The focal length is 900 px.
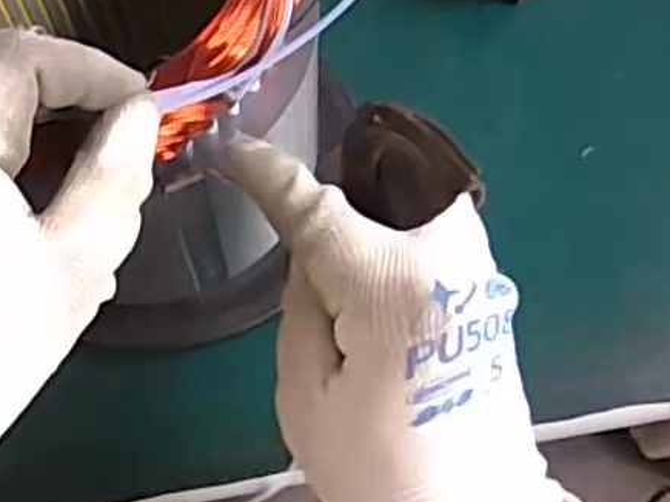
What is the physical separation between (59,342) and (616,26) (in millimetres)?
385

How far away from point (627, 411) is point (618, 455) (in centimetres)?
72.2

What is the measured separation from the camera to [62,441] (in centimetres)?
39.4

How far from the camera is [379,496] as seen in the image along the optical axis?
248mm

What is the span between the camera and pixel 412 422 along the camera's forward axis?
23.9cm

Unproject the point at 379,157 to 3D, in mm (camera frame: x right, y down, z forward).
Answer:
(13, -28, 267)

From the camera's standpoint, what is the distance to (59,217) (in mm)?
245

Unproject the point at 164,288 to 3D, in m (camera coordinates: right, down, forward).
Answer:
(-0.076, 0.016, 0.400)

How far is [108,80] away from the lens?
25.7cm

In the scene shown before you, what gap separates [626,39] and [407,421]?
34.9 cm

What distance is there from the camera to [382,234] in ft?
0.838

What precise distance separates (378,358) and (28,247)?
9.6 centimetres

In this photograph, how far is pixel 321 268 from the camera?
251mm

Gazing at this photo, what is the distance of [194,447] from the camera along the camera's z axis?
1.333 ft

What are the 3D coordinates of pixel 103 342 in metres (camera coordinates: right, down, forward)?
(-0.104, 0.040, 0.409)

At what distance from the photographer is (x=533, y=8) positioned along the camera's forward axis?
20.36 inches
